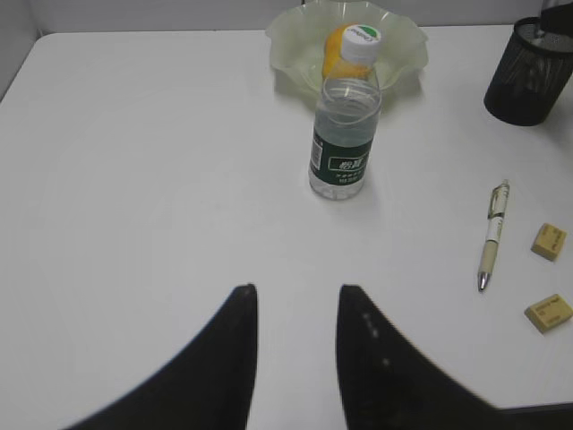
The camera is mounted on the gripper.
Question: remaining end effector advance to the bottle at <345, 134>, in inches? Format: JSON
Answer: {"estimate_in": 11.2}

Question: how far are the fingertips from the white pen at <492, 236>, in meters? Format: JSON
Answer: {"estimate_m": 0.348}

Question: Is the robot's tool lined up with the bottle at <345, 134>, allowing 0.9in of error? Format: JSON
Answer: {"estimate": false}

